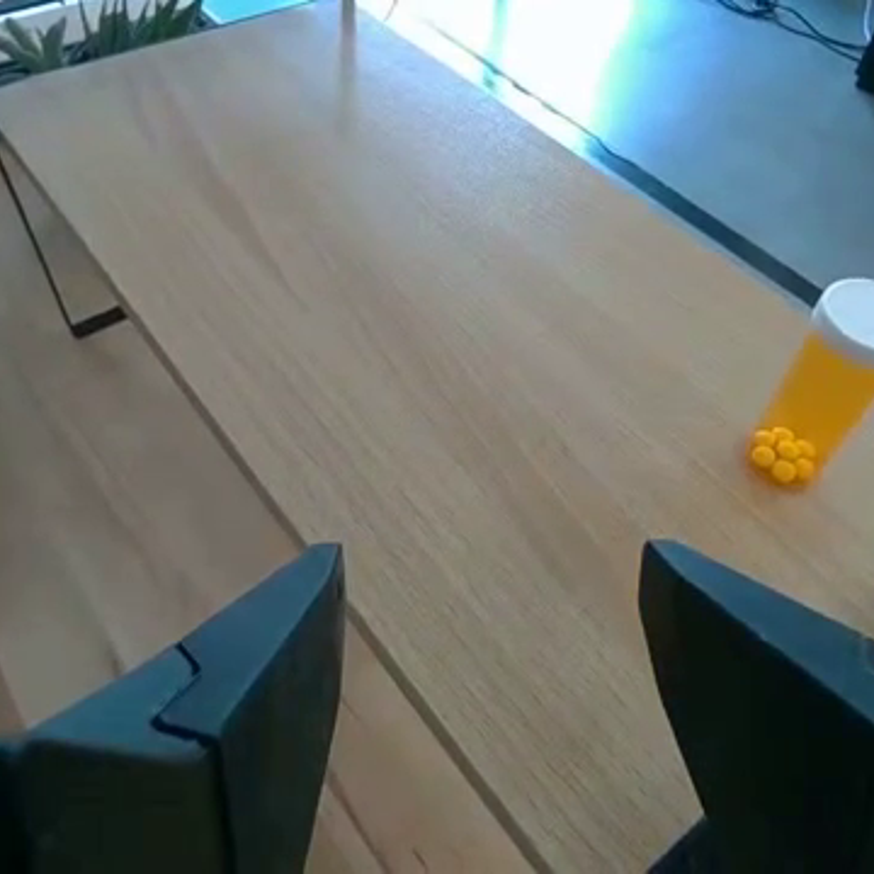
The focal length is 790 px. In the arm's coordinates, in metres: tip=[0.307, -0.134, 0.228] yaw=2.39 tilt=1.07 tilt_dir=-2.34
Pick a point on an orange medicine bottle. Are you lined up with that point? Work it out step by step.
Orange medicine bottle: at (870, 328)
Where the gripper would land, going straight down: (465, 783)
Gap right in the picture ≈ 0.096 m
Gap up in the picture ≈ 0.087 m
Picture right, in the arm's axes = (cos(yaw), sin(yaw)) = (cos(2.39), sin(2.39)) = (-0.731, 0.683)
Picture up, in the arm's axes = (-sin(yaw), cos(yaw)) = (-0.683, -0.731)
Move = gap right × picture right + gap up × picture up = 0.096 × (-0.731, 0.683) + 0.087 × (-0.683, -0.731) = (-0.130, 0.002) m
Goal = tip + move = (0.307, -0.134) + (-0.130, 0.002) = (0.177, -0.132) m
Distance to move = √((-0.130)² + 0.002²) = 0.130 m
Lined up (within 0.02 m)? 0.130 ≥ 0.02, so no
